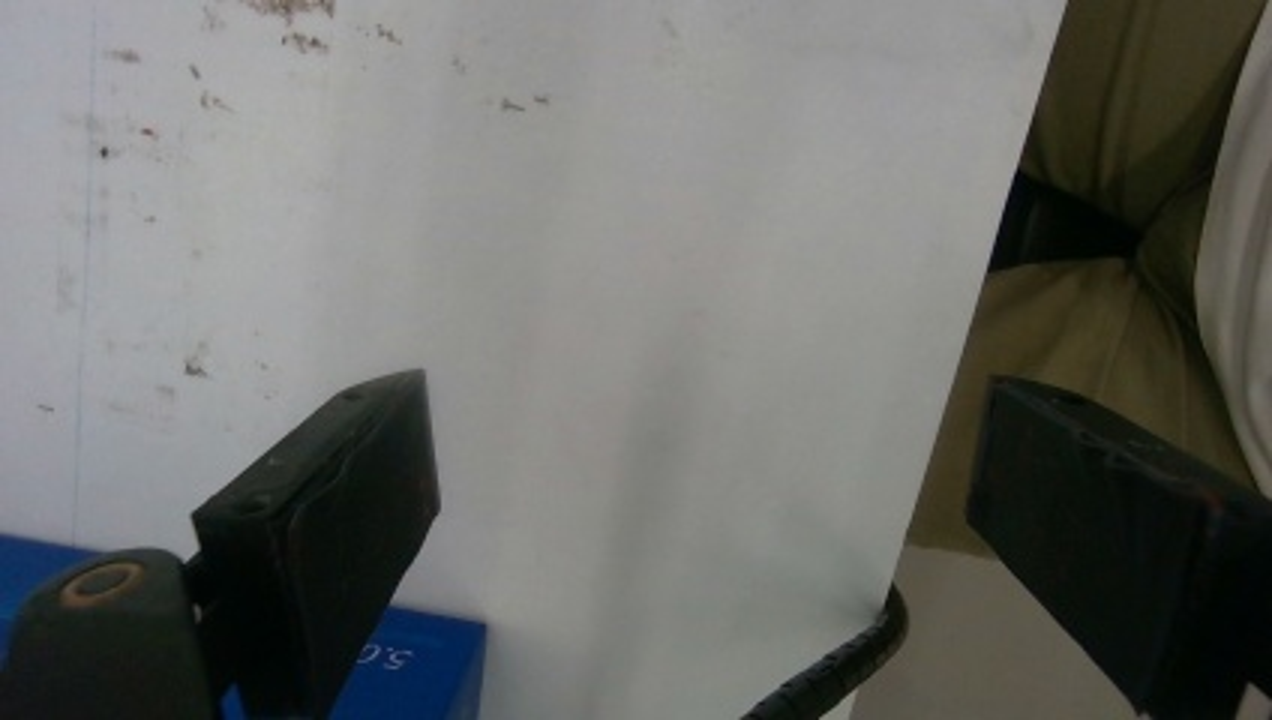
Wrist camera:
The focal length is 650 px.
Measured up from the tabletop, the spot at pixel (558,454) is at 0 centimeters.
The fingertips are 11 centimeters off the tabletop.
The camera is 22 centimeters above the tabletop.
